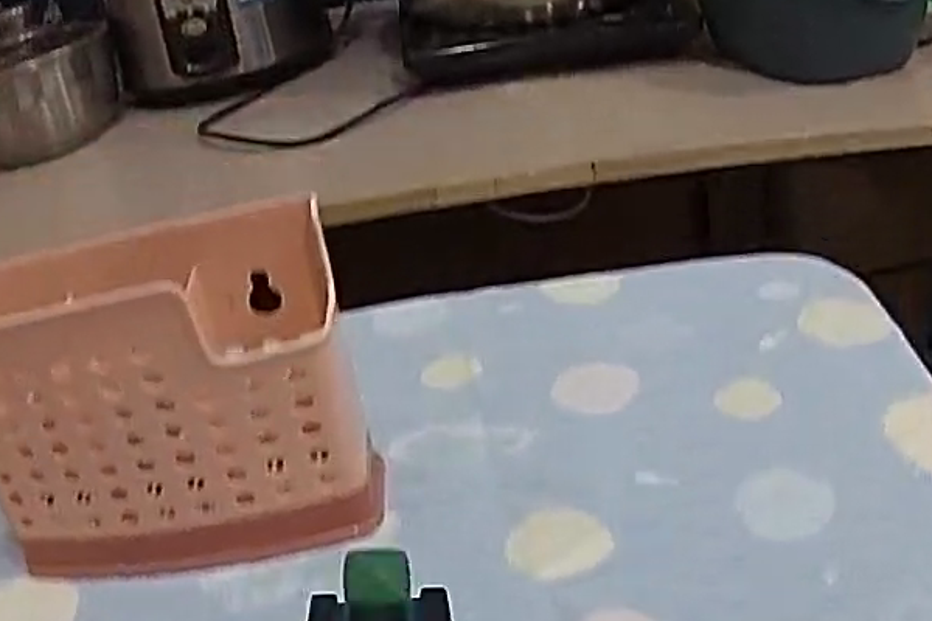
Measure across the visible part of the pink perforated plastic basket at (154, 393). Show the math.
True size ≈ 15.7 cm
Opposite edges: (106, 242), (185, 569)
Apparent size = sqrt((185 - 106)^2 + (569 - 242)^2) = 336 px
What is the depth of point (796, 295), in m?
0.529
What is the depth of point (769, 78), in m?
0.763
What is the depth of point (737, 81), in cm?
77.2
